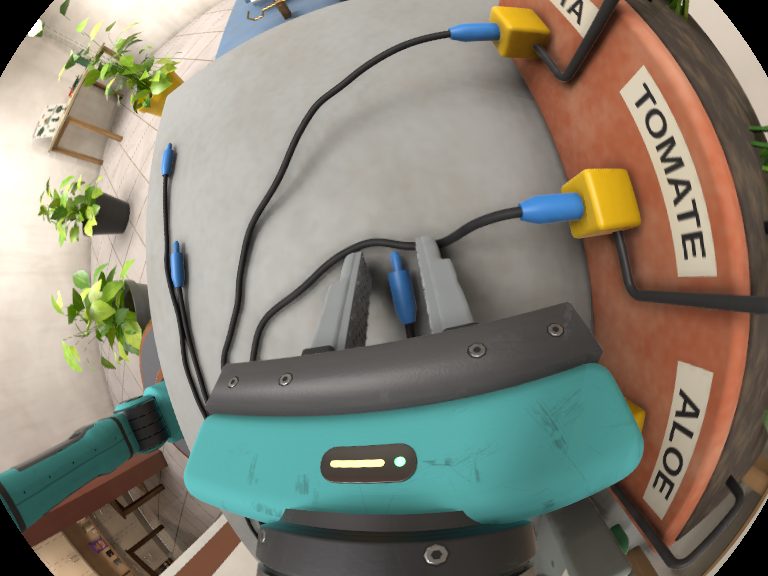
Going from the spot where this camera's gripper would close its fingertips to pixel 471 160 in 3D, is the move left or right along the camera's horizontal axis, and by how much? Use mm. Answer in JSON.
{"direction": "right", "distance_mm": 51}

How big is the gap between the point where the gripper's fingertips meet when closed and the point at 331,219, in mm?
50

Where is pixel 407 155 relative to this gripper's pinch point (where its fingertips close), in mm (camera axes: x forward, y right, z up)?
(5, 10, 69)

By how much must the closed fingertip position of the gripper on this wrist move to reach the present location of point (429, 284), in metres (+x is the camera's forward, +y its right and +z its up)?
(-0.046, 0.014, -0.015)

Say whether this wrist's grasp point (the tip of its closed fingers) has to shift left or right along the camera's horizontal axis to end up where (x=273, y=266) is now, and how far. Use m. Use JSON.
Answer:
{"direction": "left", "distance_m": 0.082}

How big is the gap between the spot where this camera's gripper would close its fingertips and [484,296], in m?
0.060

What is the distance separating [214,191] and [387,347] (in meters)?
0.211

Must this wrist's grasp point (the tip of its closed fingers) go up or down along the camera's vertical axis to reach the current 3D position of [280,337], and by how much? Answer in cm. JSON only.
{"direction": "down", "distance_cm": 5.1}

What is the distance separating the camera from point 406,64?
154 millimetres

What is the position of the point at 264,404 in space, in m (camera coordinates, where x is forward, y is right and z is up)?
(0.060, -0.032, -0.031)

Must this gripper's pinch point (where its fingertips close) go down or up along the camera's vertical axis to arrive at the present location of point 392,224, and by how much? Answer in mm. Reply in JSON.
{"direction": "up", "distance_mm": 22}

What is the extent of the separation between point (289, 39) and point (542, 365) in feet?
1.065

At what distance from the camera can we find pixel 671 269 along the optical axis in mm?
62

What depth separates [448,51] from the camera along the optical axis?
14.8 centimetres

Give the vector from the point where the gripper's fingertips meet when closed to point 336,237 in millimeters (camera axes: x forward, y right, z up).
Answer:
(14, -35, 16)

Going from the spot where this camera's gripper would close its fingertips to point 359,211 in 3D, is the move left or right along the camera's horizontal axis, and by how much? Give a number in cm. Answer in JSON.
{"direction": "left", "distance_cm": 2.0}

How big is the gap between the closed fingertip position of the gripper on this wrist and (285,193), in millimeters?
93

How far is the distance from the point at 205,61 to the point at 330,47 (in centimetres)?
223.3

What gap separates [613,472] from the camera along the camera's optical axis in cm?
2.5

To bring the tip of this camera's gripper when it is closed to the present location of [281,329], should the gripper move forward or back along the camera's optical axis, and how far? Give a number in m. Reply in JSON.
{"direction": "forward", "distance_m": 0.022}
